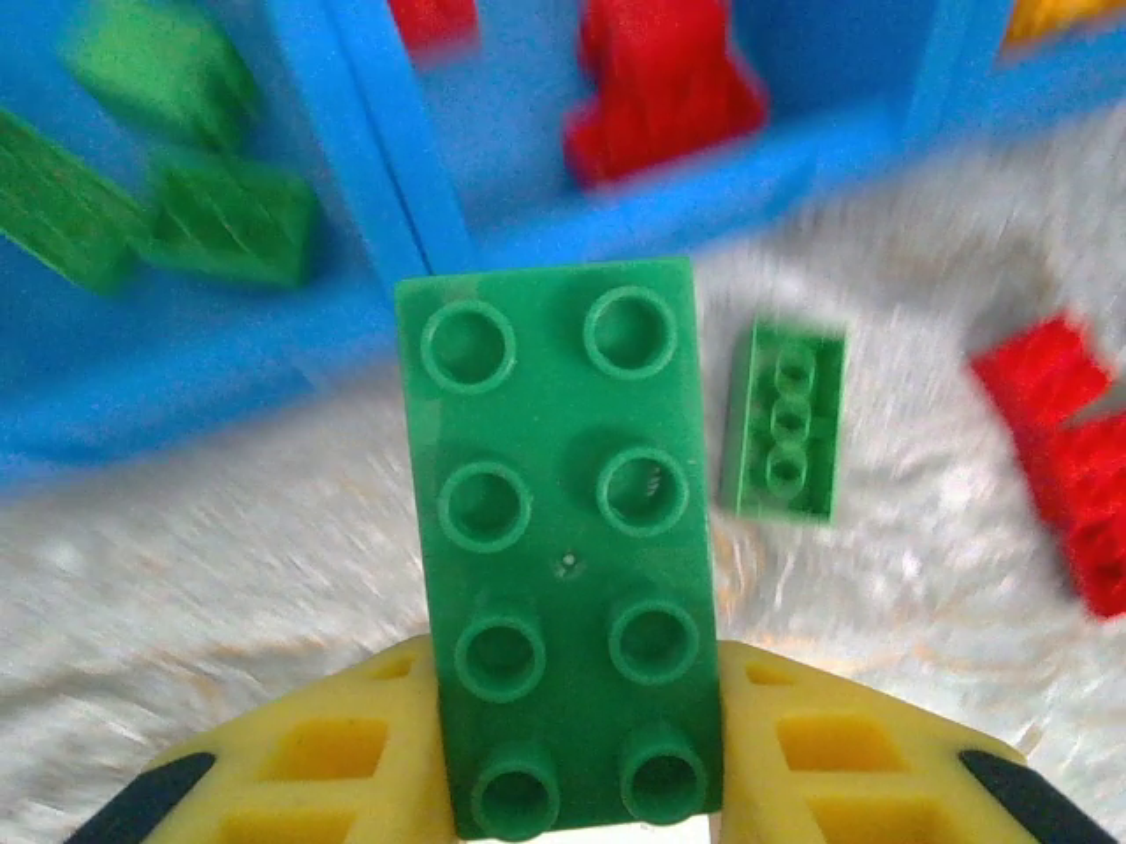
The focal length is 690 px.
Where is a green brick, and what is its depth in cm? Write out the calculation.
Location: (553, 378)
Opposite edges: (424, 562), (707, 541)
Size in pixels = √((707 - 424)² + (562 - 541)²) = 284 px
Actual size ≈ 3.1 cm
Distance = focal length × actual size / size in pixels = 690 × 3.1 / 284 = 7.5 cm
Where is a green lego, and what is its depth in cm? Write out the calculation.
Location: (783, 414)
Opposite edges: (775, 513), (793, 327)
Size in pixels = √((793 - 775)² + (513 - 327)²) = 187 px
Actual size ≈ 6.2 cm
Distance = focal length × actual size / size in pixels = 690 × 6.2 / 187 = 22.9 cm
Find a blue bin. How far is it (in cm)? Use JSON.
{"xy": [108, 378], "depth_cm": 17.4}
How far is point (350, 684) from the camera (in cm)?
7.6
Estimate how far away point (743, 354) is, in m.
0.232
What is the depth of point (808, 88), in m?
0.231
